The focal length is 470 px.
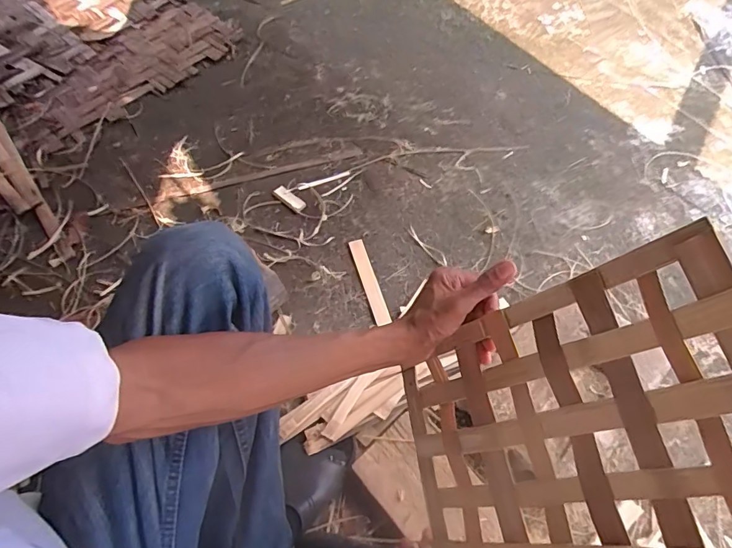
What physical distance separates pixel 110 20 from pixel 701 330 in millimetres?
1438

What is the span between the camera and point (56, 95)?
1.069 metres

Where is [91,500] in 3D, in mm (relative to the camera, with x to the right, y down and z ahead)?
(-230, 190, 393)

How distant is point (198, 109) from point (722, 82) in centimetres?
129.2

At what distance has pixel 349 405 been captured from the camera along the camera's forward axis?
2.368 ft

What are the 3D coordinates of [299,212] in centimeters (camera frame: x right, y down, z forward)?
(-13.5, -12.5, 95.9)

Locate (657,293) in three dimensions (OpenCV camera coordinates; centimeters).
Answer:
(21.8, 1.5, 35.1)

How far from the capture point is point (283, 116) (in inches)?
43.51

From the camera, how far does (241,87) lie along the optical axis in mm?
1136

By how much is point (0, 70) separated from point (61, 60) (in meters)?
0.127

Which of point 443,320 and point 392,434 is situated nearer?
point 443,320

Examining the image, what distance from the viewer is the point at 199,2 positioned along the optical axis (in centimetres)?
129.1

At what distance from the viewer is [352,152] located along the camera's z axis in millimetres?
1050

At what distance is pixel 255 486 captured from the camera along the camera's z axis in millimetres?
518

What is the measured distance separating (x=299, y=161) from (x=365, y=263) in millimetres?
297

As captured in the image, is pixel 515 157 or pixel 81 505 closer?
pixel 81 505

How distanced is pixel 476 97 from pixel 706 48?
26.97 inches

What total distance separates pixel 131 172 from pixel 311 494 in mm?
746

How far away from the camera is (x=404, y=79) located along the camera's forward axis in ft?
3.894

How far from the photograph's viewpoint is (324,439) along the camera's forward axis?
0.690m

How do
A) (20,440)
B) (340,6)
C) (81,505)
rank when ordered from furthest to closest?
(340,6)
(81,505)
(20,440)

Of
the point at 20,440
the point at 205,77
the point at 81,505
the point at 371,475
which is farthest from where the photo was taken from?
the point at 205,77

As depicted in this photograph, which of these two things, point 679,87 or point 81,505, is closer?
point 81,505
